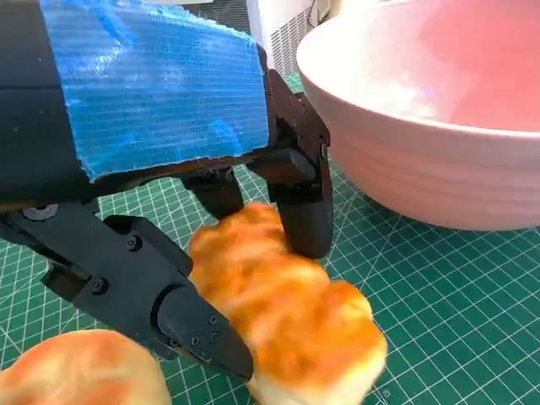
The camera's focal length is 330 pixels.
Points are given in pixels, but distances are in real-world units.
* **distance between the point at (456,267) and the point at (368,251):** 5 cm
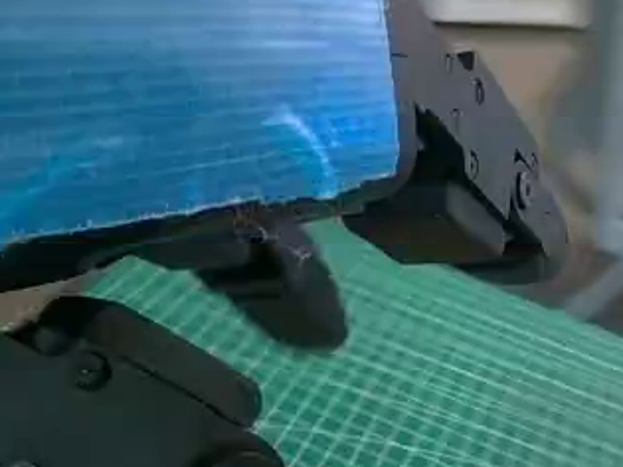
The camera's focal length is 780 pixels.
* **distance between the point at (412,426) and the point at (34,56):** 28 cm
